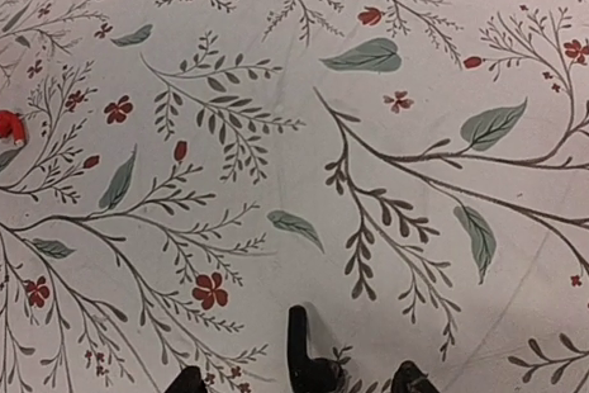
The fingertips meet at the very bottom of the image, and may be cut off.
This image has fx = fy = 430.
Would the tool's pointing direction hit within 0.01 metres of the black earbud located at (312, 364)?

no

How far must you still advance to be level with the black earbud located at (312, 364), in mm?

23 millimetres

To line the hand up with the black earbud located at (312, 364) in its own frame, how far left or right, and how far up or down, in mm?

right: 5 millimetres and down: 22 millimetres

